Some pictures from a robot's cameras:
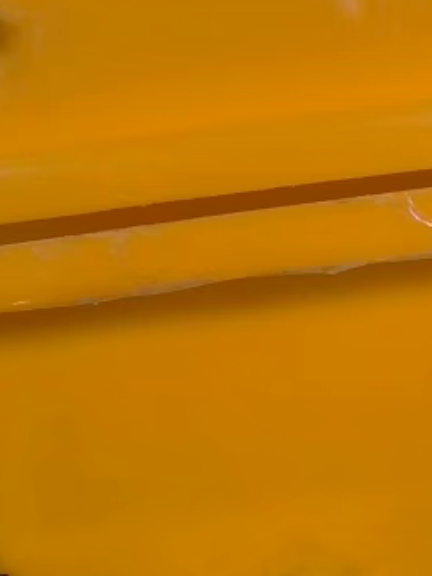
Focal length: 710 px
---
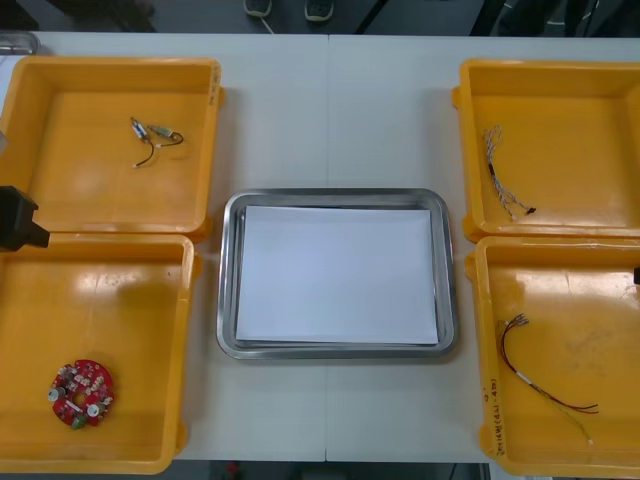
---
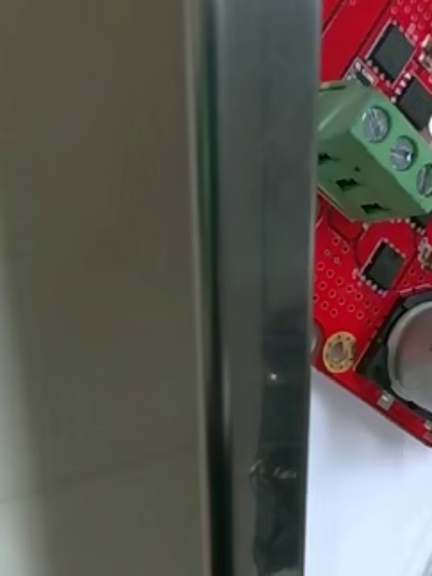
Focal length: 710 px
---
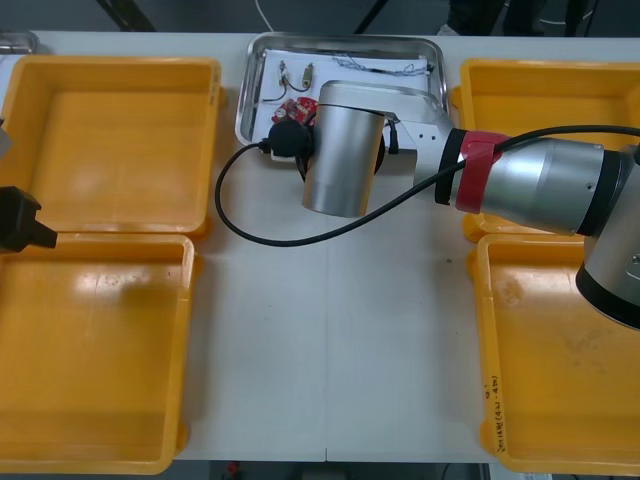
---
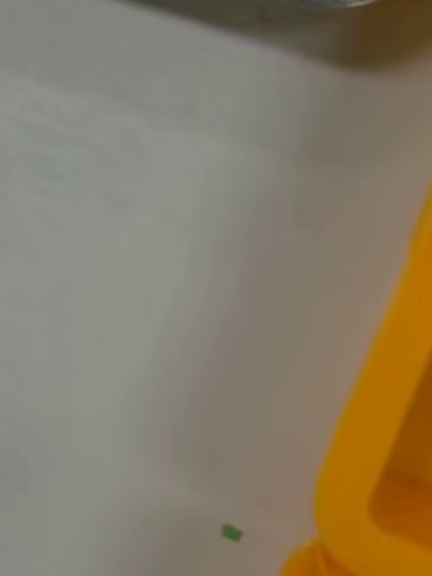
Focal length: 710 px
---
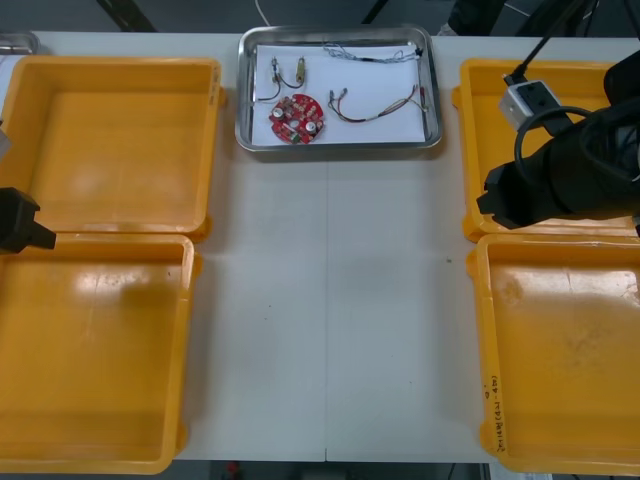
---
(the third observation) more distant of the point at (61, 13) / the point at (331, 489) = the point at (331, 489)
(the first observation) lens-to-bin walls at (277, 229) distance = 166 millimetres
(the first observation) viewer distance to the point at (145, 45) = 226 millimetres
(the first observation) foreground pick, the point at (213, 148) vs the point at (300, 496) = the point at (213, 148)
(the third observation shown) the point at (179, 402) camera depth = 126 millimetres
